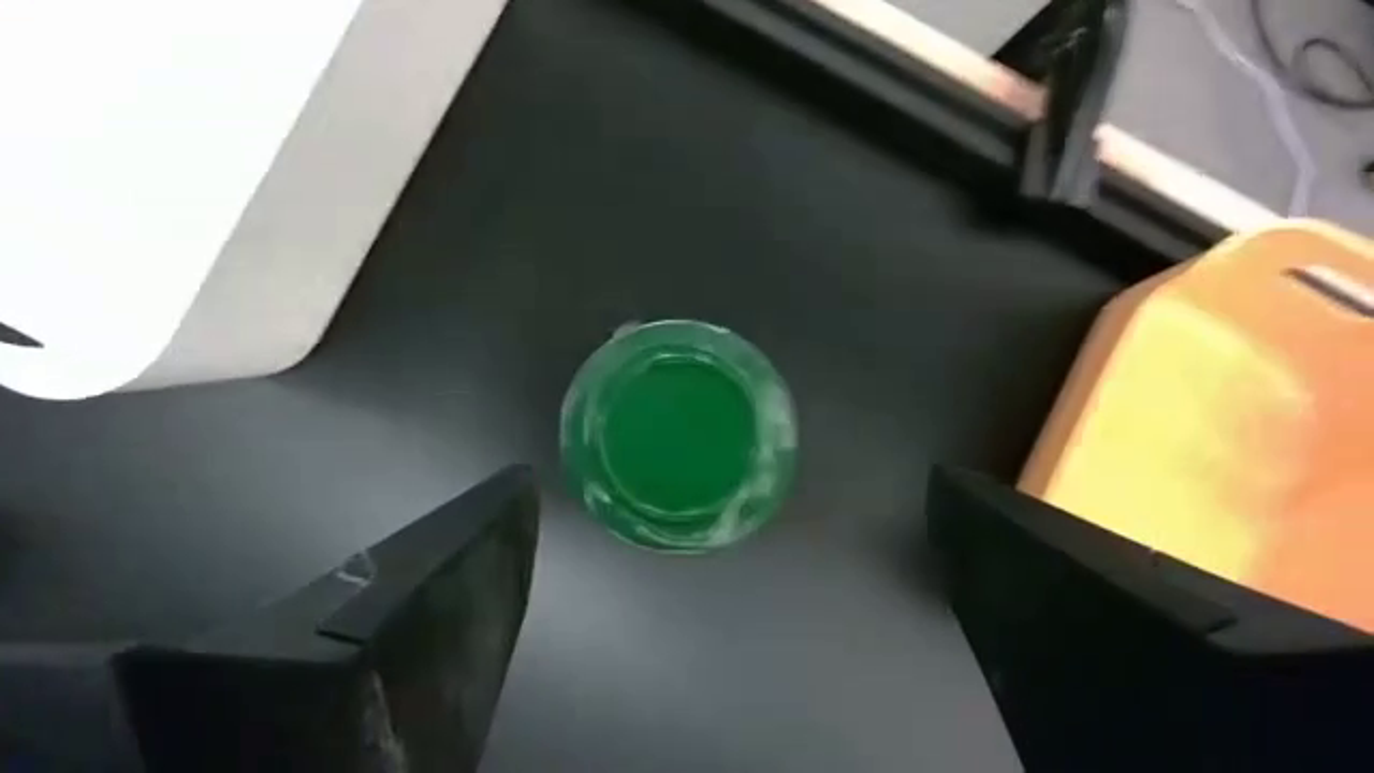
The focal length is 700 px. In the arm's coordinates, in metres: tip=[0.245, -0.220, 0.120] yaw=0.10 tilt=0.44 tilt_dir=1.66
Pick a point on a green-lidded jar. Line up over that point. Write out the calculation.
Green-lidded jar: at (679, 436)
Going straight down, the gripper lands at: (739, 488)
Error right in the image ~ -0.011 m
Error up in the image ~ 0.010 m
Image right, in the arm's axes = (cos(yaw), sin(yaw)) = (cos(0.10), sin(0.10)) = (0.995, 0.100)
Image up, in the arm's axes = (-sin(yaw), cos(yaw)) = (-0.100, 0.995)
Move = error right * image right + error up * image up = -0.011 * (0.995, 0.100) + 0.010 * (-0.100, 0.995) = (-0.012, 0.009) m
Goal = tip + move = (0.245, -0.220) + (-0.012, 0.009) = (0.233, -0.211) m
Length of the move = sqrt((-0.012)**2 + 0.009**2) = 0.015 m
Lined up already (within 0.02 m)? 0.015 < 0.02, so yes
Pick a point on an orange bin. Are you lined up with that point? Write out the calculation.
Orange bin: at (1224, 419)
Going straight down, the gripper lands at: (739, 488)
Error right in the image ~ 0.181 m
Error up in the image ~ 0.016 m
Image right, in the arm's axes = (cos(yaw), sin(yaw)) = (cos(0.10), sin(0.10)) = (0.995, 0.100)
Image up, in the arm's axes = (-sin(yaw), cos(yaw)) = (-0.100, 0.995)
Move = error right * image right + error up * image up = 0.181 * (0.995, 0.100) + 0.016 * (-0.100, 0.995) = (0.178, 0.034) m
Goal = tip + move = (0.245, -0.220) + (0.178, 0.034) = (0.423, -0.186) m
Length of the move = sqrt(0.178**2 + 0.034**2) = 0.181 m
Lined up (within 0.02 m)? 0.181 >= 0.02, so no
